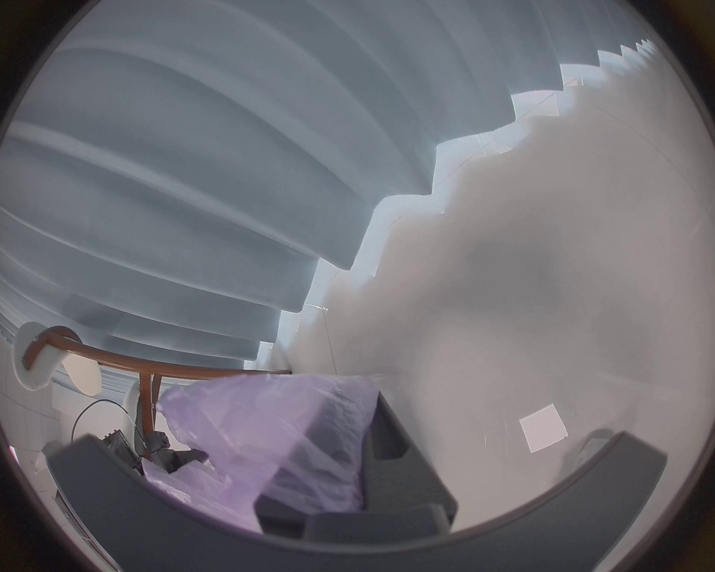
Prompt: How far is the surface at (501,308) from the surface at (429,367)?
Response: 13.4 centimeters.

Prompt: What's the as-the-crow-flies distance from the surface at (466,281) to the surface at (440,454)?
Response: 26.1 centimeters.

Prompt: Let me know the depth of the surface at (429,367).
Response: 26.9 centimeters.

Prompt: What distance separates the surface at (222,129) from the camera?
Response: 18.4 centimeters.

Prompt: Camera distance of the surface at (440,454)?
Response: 21.2 centimeters.

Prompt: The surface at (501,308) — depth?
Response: 21.6 centimeters.

